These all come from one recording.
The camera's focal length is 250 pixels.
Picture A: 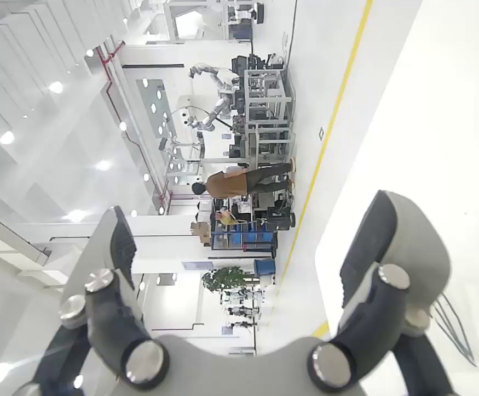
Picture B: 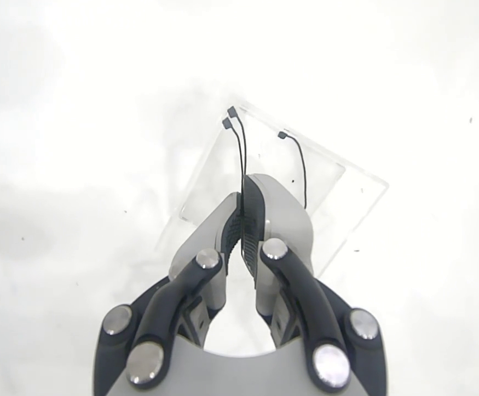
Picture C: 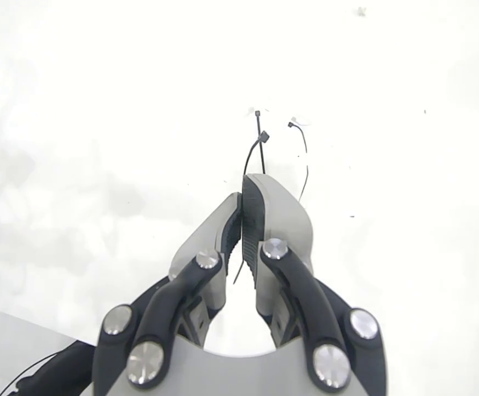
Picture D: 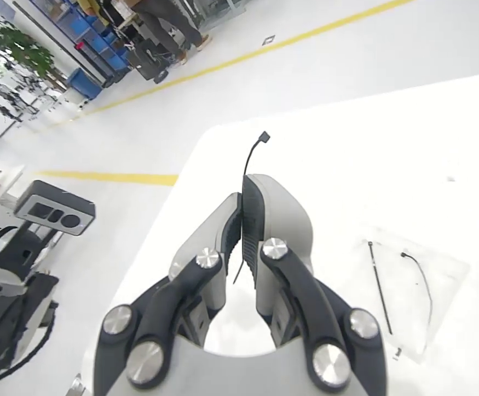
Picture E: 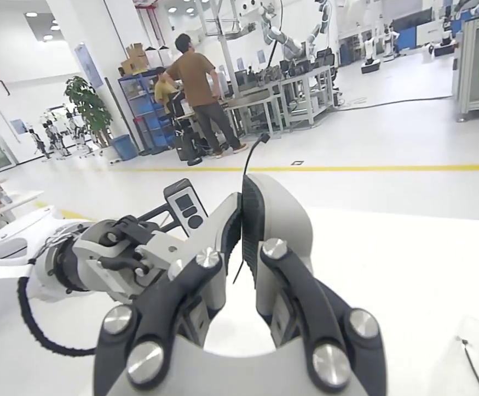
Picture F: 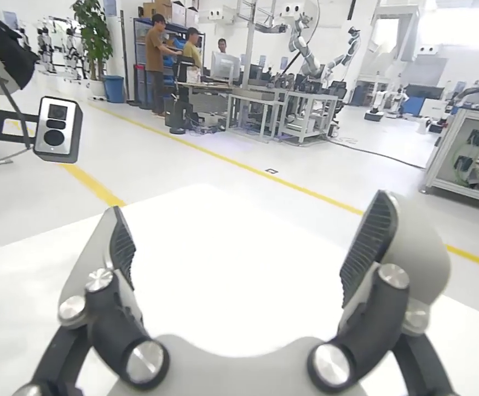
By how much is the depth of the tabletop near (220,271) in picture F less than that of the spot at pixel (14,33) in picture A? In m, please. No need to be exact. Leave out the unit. 2.9
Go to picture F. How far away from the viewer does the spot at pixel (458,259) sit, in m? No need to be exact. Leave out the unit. 1.7
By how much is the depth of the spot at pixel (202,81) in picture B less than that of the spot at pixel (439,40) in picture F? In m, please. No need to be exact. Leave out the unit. 4.9
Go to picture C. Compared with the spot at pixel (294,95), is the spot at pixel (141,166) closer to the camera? no
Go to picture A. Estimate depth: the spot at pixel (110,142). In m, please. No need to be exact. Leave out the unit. 5.9
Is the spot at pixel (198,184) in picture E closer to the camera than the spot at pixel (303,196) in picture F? no
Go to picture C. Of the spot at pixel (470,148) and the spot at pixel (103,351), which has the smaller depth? spot at pixel (103,351)
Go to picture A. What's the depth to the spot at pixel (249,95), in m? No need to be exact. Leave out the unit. 4.2
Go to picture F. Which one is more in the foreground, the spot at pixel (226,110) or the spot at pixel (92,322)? spot at pixel (92,322)
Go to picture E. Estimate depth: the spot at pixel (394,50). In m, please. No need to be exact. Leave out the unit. 5.3
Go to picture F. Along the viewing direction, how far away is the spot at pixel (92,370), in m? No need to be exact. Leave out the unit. 0.3
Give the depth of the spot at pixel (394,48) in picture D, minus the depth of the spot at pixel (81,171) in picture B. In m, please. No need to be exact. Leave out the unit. 1.3
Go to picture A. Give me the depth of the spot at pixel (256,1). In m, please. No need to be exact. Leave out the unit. 5.7
